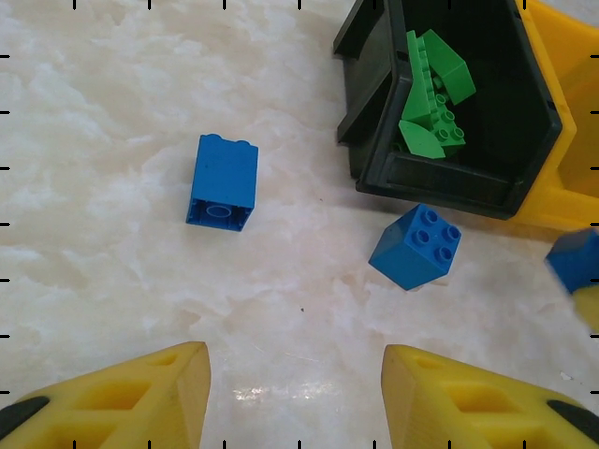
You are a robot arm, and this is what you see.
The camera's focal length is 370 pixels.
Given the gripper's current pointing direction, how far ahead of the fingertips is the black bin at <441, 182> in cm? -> Roughly 15.4 centimeters.
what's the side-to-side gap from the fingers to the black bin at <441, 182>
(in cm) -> Probably 9.2 centimeters to the right.
